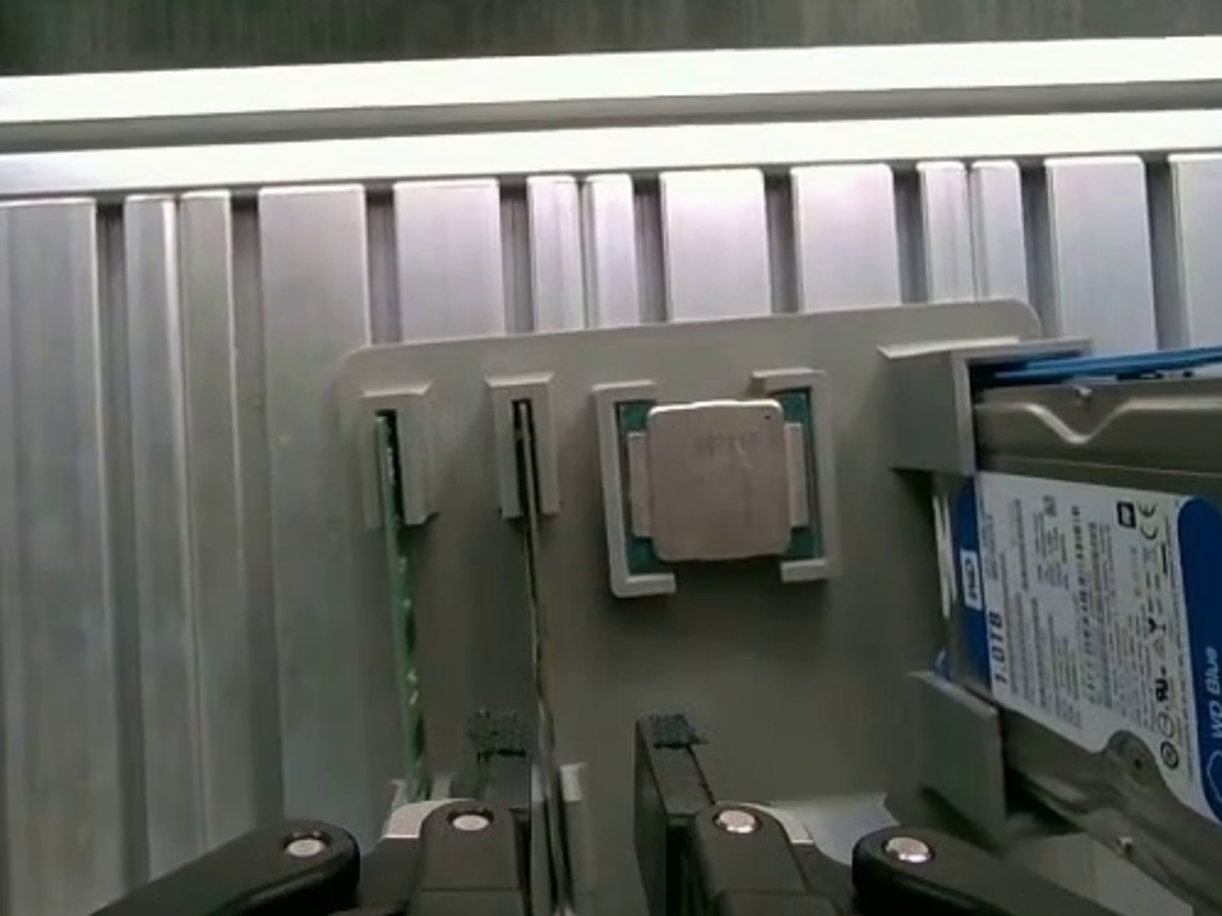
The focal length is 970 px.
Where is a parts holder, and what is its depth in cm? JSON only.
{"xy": [836, 753], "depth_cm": 27.9}
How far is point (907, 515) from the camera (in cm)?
28.2
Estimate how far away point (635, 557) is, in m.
0.267
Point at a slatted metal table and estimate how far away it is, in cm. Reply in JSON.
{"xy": [50, 564], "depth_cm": 27.8}
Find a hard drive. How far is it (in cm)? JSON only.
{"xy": [1100, 628], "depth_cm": 20.2}
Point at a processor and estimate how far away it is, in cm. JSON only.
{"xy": [716, 481], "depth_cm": 26.5}
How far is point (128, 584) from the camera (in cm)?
28.0
